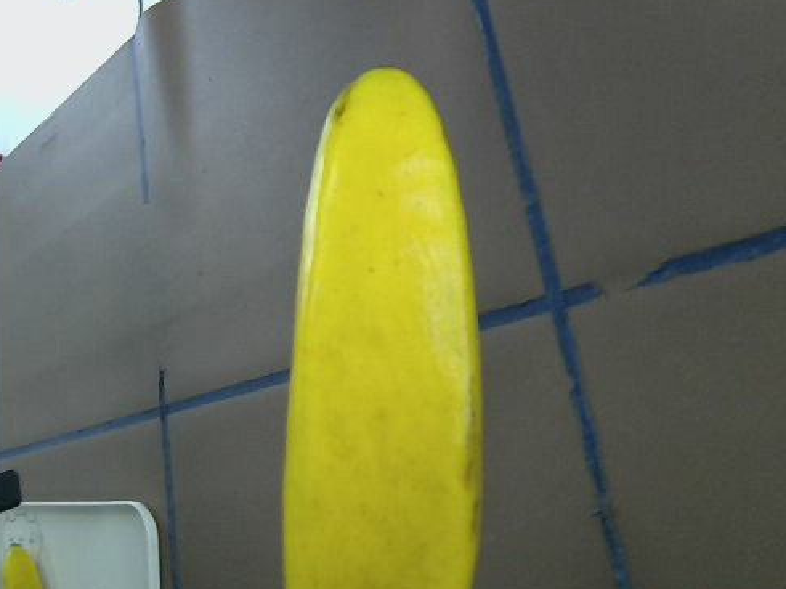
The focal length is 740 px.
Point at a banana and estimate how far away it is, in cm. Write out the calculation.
Position in the image: (385, 430)
Opposite edges: (292, 358), (478, 358)
Apparent size = 478 − 292 = 186 px
True size ≈ 3.2 cm
Depth = focal length × true size ÷ apparent size = 740 × 3.2 ÷ 186 = 12.7 cm
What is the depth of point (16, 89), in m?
1.284
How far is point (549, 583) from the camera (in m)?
0.397
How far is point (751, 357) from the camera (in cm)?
33.8
